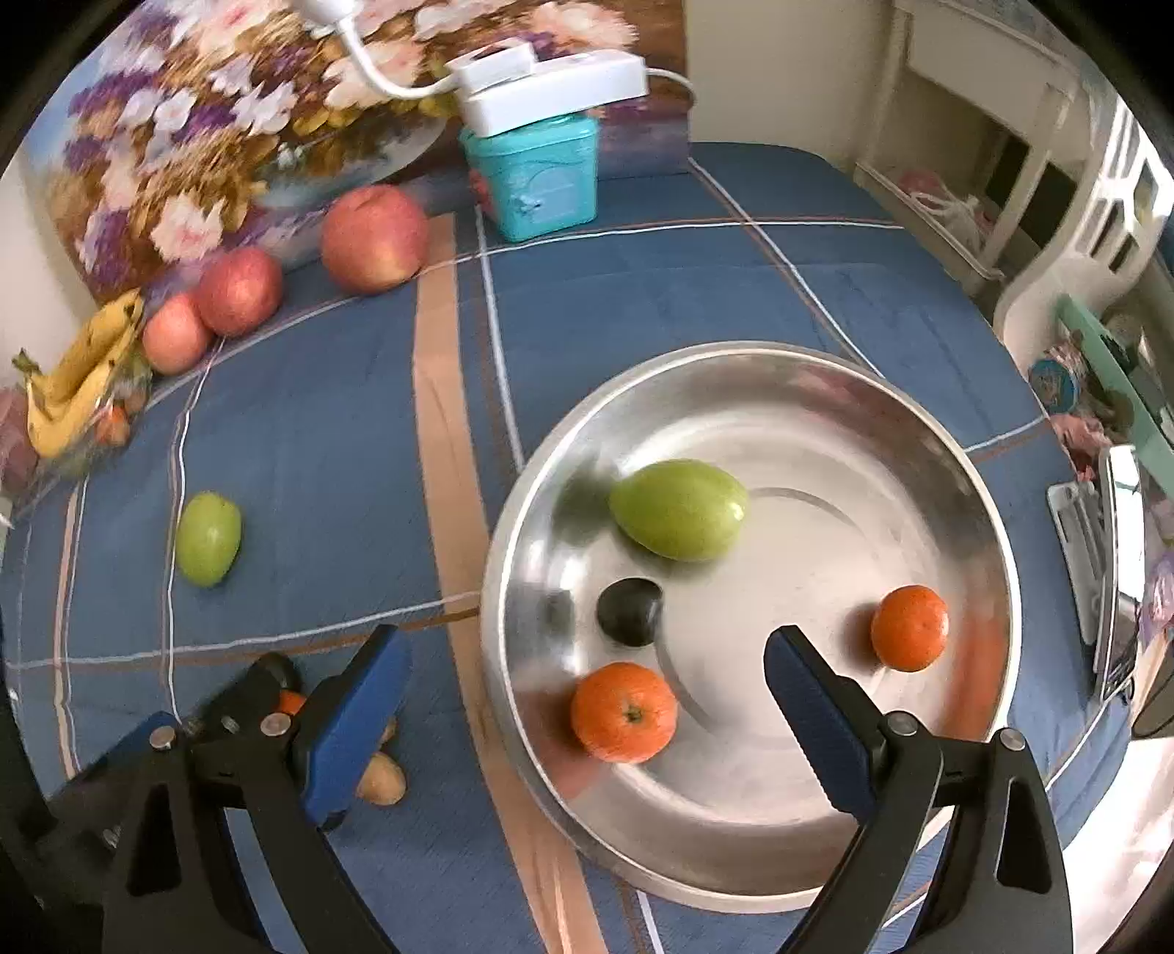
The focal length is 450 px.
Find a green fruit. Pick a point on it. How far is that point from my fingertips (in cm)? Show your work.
Where the fingertips would meet: pixel (588, 627), depth ≈ 12.9 cm
Green fruit: pixel (678, 509), depth ≈ 16.0 cm
Ahead = object depth - fingertip depth = 16.0 - 12.9 = 3.1 cm
Right of the fingertips ≈ 3.2 cm
Down from the fingertips ≈ -3.4 cm
Distance = sqrt(ahead^2 + right^2 + down^2) = sqrt(3.1^2 + 3.2^2 + (-3.4)^2) = 5.6 cm
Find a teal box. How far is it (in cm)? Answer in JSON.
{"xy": [531, 175], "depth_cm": 22.8}
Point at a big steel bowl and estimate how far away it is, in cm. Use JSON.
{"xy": [843, 382], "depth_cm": 18.2}
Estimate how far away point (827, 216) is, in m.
0.287
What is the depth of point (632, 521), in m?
0.171
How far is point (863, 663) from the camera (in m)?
0.159
